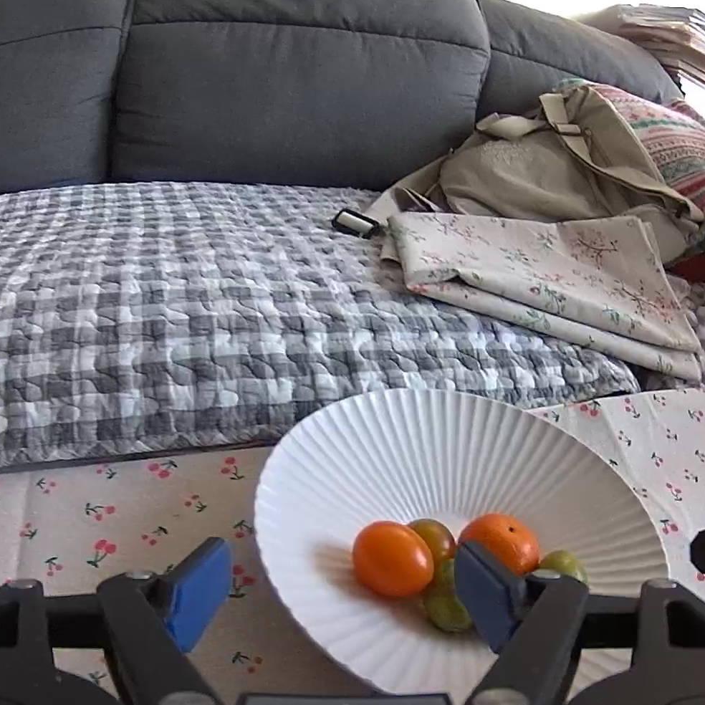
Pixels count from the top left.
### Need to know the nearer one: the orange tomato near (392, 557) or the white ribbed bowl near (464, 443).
The orange tomato.

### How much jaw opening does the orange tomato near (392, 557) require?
1.5 inches.

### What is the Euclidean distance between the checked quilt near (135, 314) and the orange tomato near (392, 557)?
9.4 inches.

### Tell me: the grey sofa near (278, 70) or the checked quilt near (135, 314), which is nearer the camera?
The checked quilt.

